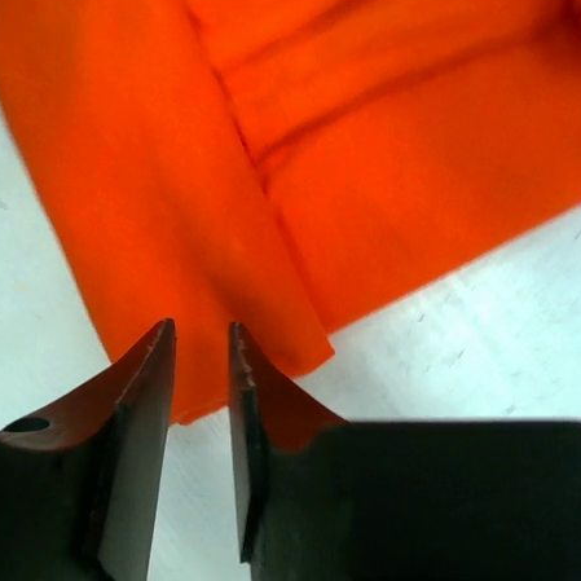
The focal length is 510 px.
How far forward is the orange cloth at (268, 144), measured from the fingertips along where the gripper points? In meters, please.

Estimated 0.08 m.

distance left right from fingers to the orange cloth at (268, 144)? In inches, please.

It comes to 1 in to the right.

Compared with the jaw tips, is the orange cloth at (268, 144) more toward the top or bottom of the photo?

The orange cloth at (268, 144) is nearer the top of the photo than the jaw tips.

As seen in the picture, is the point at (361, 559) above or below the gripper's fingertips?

The point at (361, 559) appears below the gripper's fingertips in the picture.

